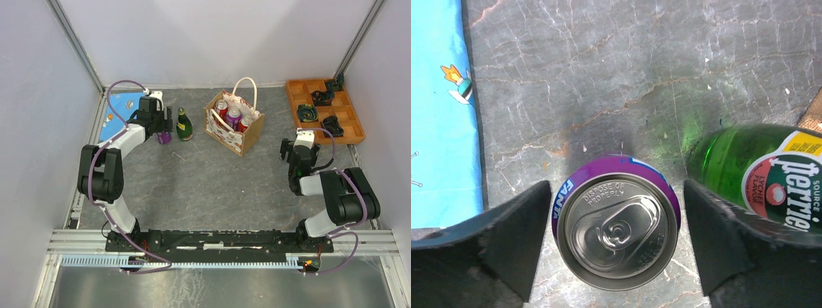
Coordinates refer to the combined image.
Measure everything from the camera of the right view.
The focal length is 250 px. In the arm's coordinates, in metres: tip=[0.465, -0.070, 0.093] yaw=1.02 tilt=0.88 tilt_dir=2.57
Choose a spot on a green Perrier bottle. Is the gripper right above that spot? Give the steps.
Green Perrier bottle: pixel (751, 169)
Where the gripper would land: (616, 186)
Offset right in the image ≈ 0.066 m
Offset up in the image ≈ 0.010 m
Image right, in the arm's axes = (cos(yaw), sin(yaw)) = (cos(1.02), sin(1.02)) = (0.523, 0.852)
Image up, in the arm's axes = (-sin(yaw), cos(yaw)) = (-0.852, 0.523)
Move = offset right × image right + offset up × image up = 0.066 × (0.523, 0.852) + 0.010 × (-0.852, 0.523) = (0.026, 0.061) m
Goal = tip + move = (0.465, -0.070) + (0.026, 0.061) = (0.491, -0.009) m
Distance to move = √(0.026² + 0.061²) = 0.066 m
Lined up (within 0.02 m)? 0.066 ≥ 0.02, so no
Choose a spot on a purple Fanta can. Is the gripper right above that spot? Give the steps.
Purple Fanta can: pixel (616, 221)
Where the gripper would land: (616, 186)
Offset right in the image ≈ 0.000 m
Offset up in the image ≈ -0.011 m
Image right, in the arm's axes = (cos(yaw), sin(yaw)) = (cos(1.02), sin(1.02)) = (0.523, 0.852)
Image up, in the arm's axes = (-sin(yaw), cos(yaw)) = (-0.852, 0.523)
Move = offset right × image right + offset up × image up = 0.000 × (0.523, 0.852) + (-0.011) × (-0.852, 0.523) = (0.009, -0.006) m
Goal = tip + move = (0.465, -0.070) + (0.009, -0.006) = (0.474, -0.076) m
Distance to move = √(0.009² + (-0.006)²) = 0.011 m
Lined up (within 0.02 m)? 0.011 < 0.02, so yes
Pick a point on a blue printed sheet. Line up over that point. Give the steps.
Blue printed sheet: pixel (440, 115)
Where the gripper would land: (616, 186)
Offset right in the image ≈ -0.144 m
Offset up in the image ≈ 0.051 m
Image right, in the arm's axes = (cos(yaw), sin(yaw)) = (cos(1.02), sin(1.02)) = (0.523, 0.852)
Image up, in the arm's axes = (-sin(yaw), cos(yaw)) = (-0.852, 0.523)
Move = offset right × image right + offset up × image up = -0.144 × (0.523, 0.852) + 0.051 × (-0.852, 0.523) = (-0.119, -0.096) m
Goal = tip + move = (0.465, -0.070) + (-0.119, -0.096) = (0.346, -0.166) m
Distance to move = √((-0.119)² + (-0.096)²) = 0.153 m
Lined up before moving (within 0.02 m)? 0.153 ≥ 0.02, so no
